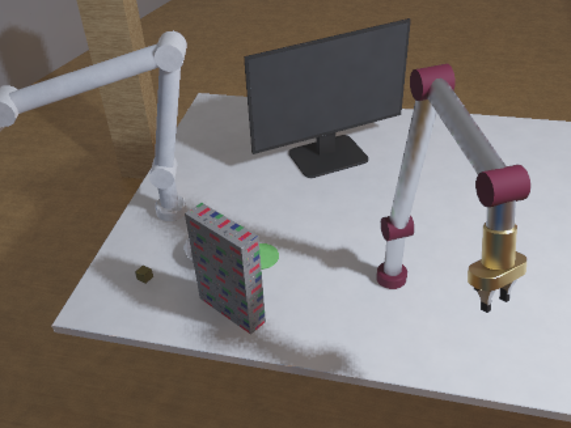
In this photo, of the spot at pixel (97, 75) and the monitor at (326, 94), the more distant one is the monitor at (326, 94).
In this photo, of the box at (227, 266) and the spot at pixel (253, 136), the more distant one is the spot at pixel (253, 136).
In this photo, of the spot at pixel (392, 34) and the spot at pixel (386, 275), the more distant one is the spot at pixel (392, 34).
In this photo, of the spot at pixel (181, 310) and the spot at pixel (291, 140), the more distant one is the spot at pixel (291, 140).
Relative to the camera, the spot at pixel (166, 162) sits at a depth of 1.79 metres.
